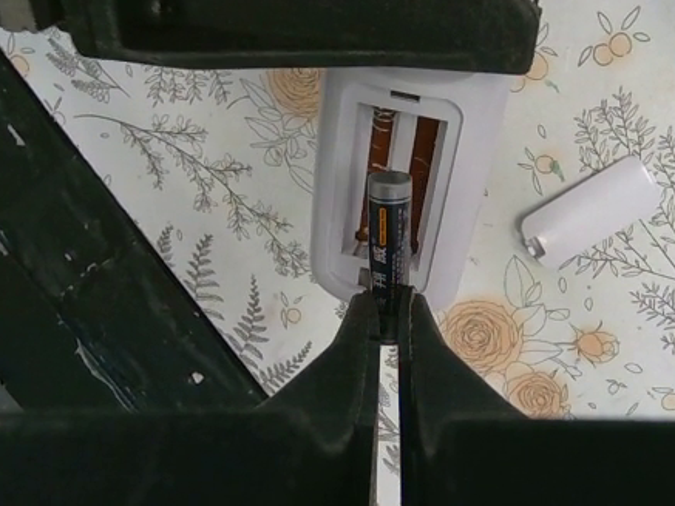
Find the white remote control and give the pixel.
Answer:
(402, 162)

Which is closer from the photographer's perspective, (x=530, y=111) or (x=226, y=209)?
(x=530, y=111)

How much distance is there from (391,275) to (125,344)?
0.754ft

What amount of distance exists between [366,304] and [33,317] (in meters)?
0.259

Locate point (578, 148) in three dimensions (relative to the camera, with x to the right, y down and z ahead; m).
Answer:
(0.105, -0.046, 0.255)

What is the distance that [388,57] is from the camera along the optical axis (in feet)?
0.389

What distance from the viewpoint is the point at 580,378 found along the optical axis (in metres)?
0.284

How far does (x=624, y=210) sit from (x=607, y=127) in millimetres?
38

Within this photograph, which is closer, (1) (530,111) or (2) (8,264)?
(1) (530,111)

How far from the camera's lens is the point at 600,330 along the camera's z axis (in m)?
0.276

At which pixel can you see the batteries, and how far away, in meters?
(386, 230), 0.132 meters

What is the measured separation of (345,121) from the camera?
0.469 feet

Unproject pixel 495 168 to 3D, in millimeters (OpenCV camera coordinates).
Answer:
(70, -38, 264)

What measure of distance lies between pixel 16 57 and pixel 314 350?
0.197 metres

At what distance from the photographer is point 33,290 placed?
0.330m

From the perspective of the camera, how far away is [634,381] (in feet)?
0.917

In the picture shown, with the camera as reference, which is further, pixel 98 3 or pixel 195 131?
pixel 195 131

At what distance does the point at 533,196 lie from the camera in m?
0.264

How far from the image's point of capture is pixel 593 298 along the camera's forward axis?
27.2 cm
